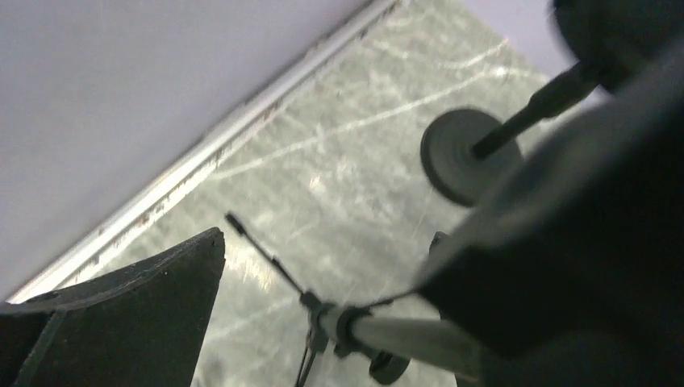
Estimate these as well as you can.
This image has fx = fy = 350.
If I'm looking through this camera, how far away is pixel (66, 323) in cm? Digits only. Answer: 6.3
If I'm looking through this camera, how far away is pixel (317, 148) in cm? Digits only. Answer: 34.0
If I'm looking through this camera, how far away is pixel (288, 34) in cm? Digits only. Answer: 33.9
If I'm looking through this camera, how far away is pixel (116, 345) in cm? Digits only. Answer: 7.8
